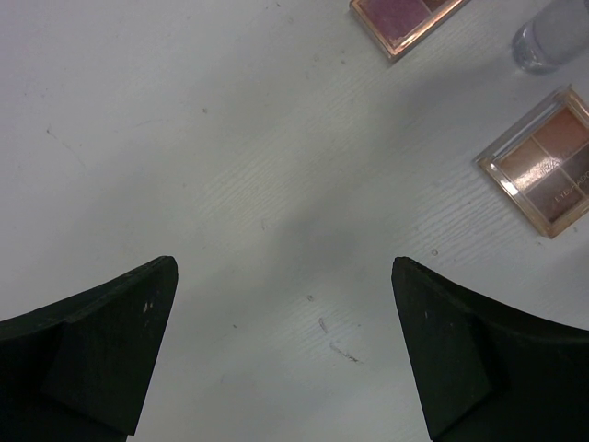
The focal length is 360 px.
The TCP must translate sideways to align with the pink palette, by 7 cm right.
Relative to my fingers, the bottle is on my right.
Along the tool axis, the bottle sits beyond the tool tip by 11 cm.
